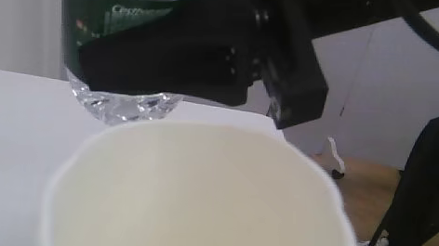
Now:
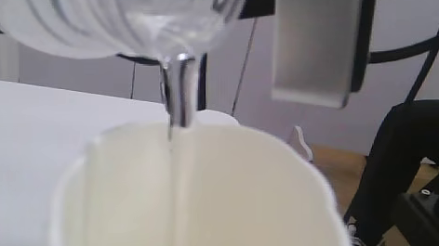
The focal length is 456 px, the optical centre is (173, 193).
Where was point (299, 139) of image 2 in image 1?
[331, 151]
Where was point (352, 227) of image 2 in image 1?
[385, 240]
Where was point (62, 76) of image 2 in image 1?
hidden
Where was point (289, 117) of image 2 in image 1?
[322, 128]
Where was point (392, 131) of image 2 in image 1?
[430, 144]
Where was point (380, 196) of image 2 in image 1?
[415, 209]
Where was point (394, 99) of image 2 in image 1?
[432, 113]
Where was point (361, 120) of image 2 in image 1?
[396, 133]
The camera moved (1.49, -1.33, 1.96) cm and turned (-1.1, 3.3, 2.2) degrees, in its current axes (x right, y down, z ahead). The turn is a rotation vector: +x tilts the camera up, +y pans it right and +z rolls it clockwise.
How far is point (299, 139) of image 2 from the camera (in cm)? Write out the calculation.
Match in image 1: (331, 151)
Lens distortion: small
Corrected for the turn = (331, 151) rotated by (1.1, -3.3, -2.2) degrees = (301, 138)
Parallax in x = 301 − 299 = 2 px, too small to triangulate
Estimated depth ≈ 203.7 cm
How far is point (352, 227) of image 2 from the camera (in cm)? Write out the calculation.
Match in image 1: (385, 240)
Lens distortion: small
Corrected for the turn = (385, 240) rotated by (1.1, -3.3, -2.2) degrees = (355, 223)
Parallax in y = 223 − 227 = -4 px, too small to triangulate
Estimated depth ≈ 145.6 cm
